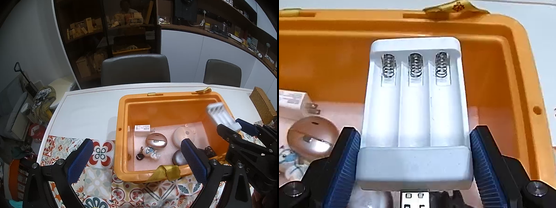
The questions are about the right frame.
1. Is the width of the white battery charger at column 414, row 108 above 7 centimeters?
No.
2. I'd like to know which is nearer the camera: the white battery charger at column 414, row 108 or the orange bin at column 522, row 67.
The white battery charger.
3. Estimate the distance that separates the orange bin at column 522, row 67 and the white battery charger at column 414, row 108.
Approx. 12.2 centimeters.
